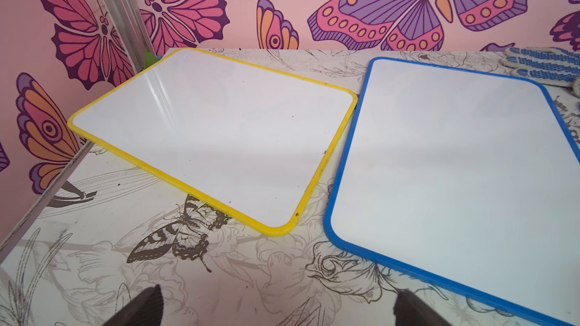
### If the gripper were to line up with the blue-edged whiteboard near (467, 198), would it shift left or right?
right

### Please estimate how far the blue-edged whiteboard near (467, 198) lies ahead of the gripper tips along its pointing axis. In meters, please.
0.110

